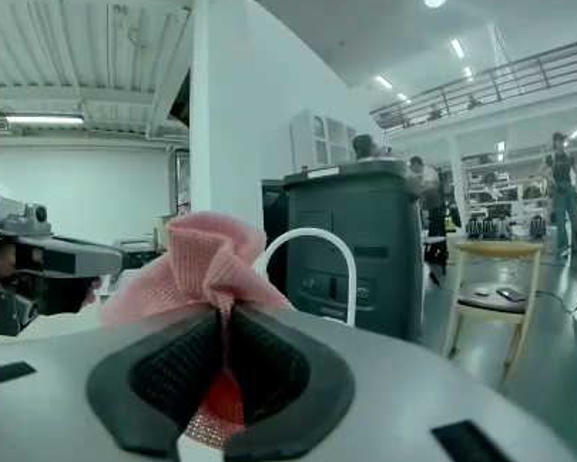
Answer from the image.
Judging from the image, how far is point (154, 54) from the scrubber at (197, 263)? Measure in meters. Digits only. 2.674
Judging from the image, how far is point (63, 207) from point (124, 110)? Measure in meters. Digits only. 1.971
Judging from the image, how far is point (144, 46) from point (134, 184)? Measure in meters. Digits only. 2.429
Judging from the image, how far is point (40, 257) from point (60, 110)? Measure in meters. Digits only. 3.495
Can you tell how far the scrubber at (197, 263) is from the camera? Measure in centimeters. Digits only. 10.3
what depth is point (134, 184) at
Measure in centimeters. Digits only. 306.3
